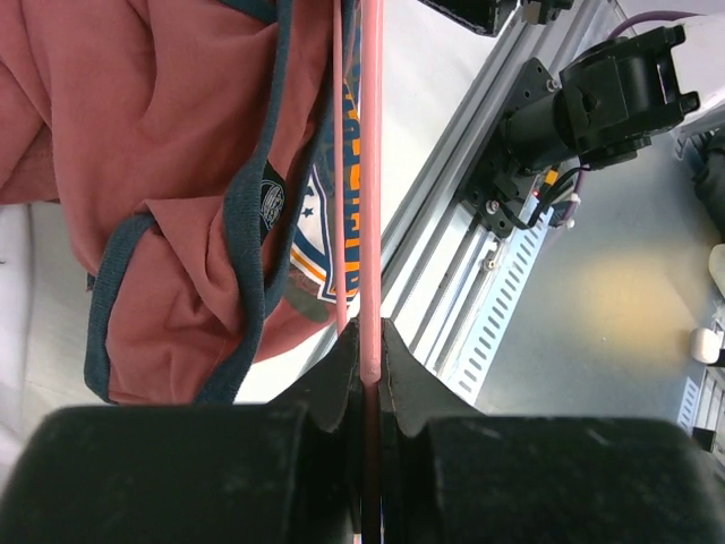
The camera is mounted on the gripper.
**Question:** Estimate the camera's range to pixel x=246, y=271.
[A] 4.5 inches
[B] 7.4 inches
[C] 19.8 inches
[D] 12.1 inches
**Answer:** B

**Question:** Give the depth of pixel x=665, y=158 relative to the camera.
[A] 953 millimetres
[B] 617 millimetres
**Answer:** B

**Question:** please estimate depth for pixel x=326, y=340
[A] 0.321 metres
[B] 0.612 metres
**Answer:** A

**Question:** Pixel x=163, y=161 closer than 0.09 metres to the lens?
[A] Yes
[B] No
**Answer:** B

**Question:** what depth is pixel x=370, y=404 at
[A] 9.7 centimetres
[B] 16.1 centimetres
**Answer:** A

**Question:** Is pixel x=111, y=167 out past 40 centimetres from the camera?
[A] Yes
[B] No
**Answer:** B

